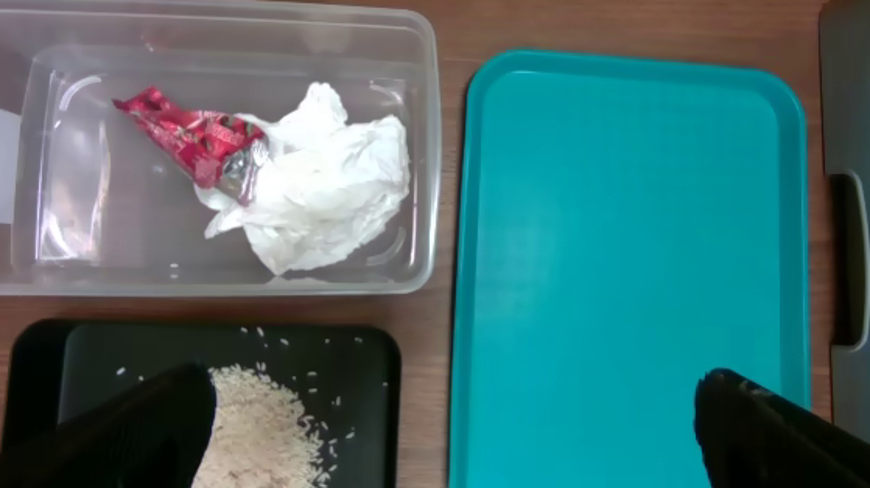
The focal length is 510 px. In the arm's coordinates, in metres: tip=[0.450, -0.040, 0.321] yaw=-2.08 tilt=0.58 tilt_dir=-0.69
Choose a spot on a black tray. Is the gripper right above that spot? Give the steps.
Black tray: at (70, 356)
Spot straight below the gripper: (409, 295)
Offset right in the image ~ -0.260 m
Offset up in the image ~ -0.048 m
Image right, in the arm's axes = (cos(yaw), sin(yaw)) = (cos(-2.08), sin(-2.08)) = (-0.487, -0.873)
Image up, in the arm's axes = (-sin(yaw), cos(yaw)) = (0.873, -0.487)
Move = offset right * image right + offset up * image up = -0.260 * (-0.487, -0.873) + (-0.048) * (0.873, -0.487) = (0.085, 0.250) m
Target = tip + move = (0.450, -0.040) + (0.085, 0.250) = (0.535, 0.210) m
Length of the move = sqrt(0.085**2 + 0.250**2) = 0.264 m
Lined up (within 0.02 m)? 0.264 >= 0.02, so no
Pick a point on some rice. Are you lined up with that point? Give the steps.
Rice: at (263, 449)
Spot straight below the gripper: (409, 295)
Offset right in the image ~ -0.111 m
Offset up in the image ~ -0.118 m
Image right, in the arm's axes = (cos(yaw), sin(yaw)) = (cos(-2.08), sin(-2.08)) = (-0.487, -0.873)
Image up, in the arm's axes = (-sin(yaw), cos(yaw)) = (0.873, -0.487)
Move = offset right * image right + offset up * image up = -0.111 * (-0.487, -0.873) + (-0.118) * (0.873, -0.487) = (-0.049, 0.154) m
Target = tip + move = (0.450, -0.040) + (-0.049, 0.154) = (0.401, 0.114) m
Length of the move = sqrt((-0.049)**2 + 0.154**2) = 0.162 m
Lined up (within 0.02 m)? 0.162 >= 0.02, so no
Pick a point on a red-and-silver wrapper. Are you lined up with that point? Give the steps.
Red-and-silver wrapper: at (215, 145)
Spot straight below the gripper: (409, 295)
Offset right in the image ~ -0.140 m
Offset up in the image ~ 0.107 m
Image right, in the arm's axes = (cos(yaw), sin(yaw)) = (cos(-2.08), sin(-2.08)) = (-0.487, -0.873)
Image up, in the arm's axes = (-sin(yaw), cos(yaw)) = (0.873, -0.487)
Move = offset right * image right + offset up * image up = -0.140 * (-0.487, -0.873) + 0.107 * (0.873, -0.487) = (0.162, 0.070) m
Target = tip + move = (0.450, -0.040) + (0.162, 0.070) = (0.612, 0.030) m
Length of the move = sqrt(0.162**2 + 0.070**2) = 0.176 m
Lined up (within 0.02 m)? 0.176 >= 0.02, so no
